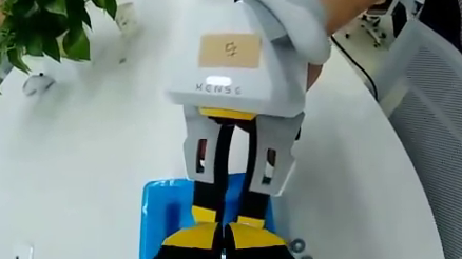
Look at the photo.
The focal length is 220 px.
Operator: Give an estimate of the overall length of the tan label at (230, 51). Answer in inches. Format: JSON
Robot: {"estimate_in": 1.0}
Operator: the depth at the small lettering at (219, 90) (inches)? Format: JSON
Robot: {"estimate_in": 3.5}
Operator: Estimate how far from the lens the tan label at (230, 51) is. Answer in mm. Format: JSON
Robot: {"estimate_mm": 88}
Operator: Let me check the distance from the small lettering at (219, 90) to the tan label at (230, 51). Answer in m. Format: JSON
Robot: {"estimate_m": 0.017}
